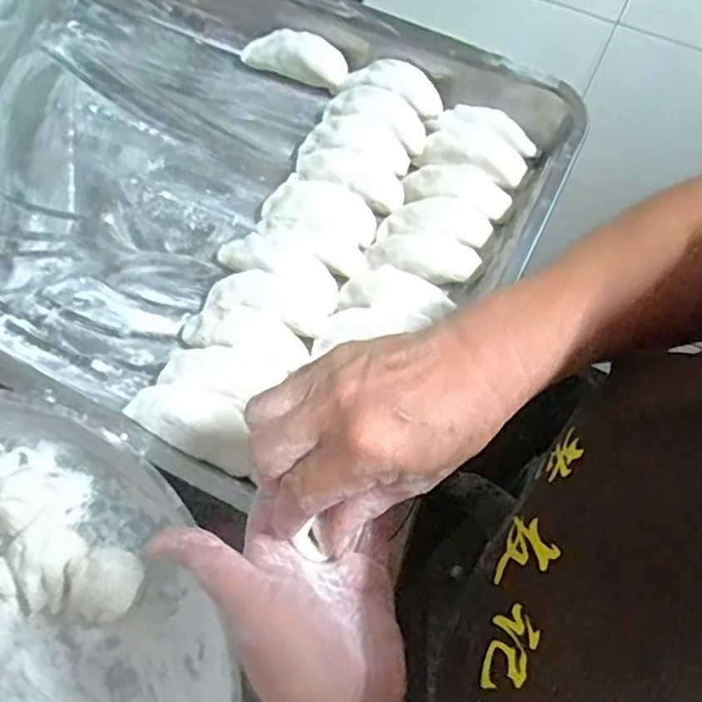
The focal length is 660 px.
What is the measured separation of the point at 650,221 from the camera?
1.143 feet

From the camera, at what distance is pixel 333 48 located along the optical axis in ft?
1.837

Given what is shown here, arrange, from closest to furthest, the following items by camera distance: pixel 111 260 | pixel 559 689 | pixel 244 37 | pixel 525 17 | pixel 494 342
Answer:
pixel 559 689 → pixel 494 342 → pixel 111 260 → pixel 244 37 → pixel 525 17

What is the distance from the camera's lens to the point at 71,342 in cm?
49.7

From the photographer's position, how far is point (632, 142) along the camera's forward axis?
4.649 feet

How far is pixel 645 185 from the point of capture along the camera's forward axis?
4.795 feet

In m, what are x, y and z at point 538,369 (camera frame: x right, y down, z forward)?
(0.085, 0.008, 0.299)

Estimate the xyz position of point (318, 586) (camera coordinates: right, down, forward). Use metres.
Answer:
(-0.016, 0.117, 0.328)

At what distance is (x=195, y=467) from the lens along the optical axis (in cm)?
41.5

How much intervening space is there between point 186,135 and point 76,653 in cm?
40.4

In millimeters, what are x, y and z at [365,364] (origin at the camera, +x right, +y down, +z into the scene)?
(7, 6, 299)

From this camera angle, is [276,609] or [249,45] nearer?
[276,609]

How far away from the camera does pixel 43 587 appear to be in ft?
1.343

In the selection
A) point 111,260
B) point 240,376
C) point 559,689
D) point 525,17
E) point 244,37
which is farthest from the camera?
point 525,17

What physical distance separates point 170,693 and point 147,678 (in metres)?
0.017

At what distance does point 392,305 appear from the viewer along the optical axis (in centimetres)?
46.8

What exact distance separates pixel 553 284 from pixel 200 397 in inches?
9.42

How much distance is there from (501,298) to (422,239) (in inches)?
6.37

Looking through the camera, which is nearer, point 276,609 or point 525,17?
point 276,609

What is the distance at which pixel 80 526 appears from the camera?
451mm

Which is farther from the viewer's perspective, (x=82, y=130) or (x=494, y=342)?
(x=82, y=130)

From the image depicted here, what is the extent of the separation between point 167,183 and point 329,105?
0.491 feet

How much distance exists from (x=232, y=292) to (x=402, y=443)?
0.797ft
